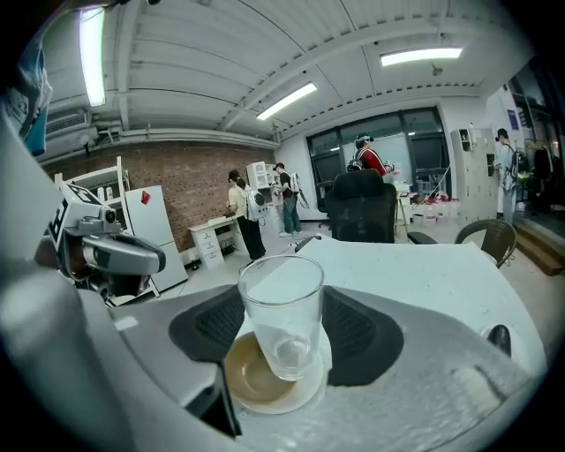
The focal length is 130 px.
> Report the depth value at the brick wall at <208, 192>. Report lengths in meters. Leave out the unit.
2.61
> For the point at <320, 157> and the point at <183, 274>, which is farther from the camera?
point at <320, 157>
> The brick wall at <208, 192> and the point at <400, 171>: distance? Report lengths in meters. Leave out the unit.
4.07
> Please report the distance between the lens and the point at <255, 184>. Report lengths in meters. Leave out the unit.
3.20
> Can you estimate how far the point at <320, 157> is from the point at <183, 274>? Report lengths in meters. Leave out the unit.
4.13
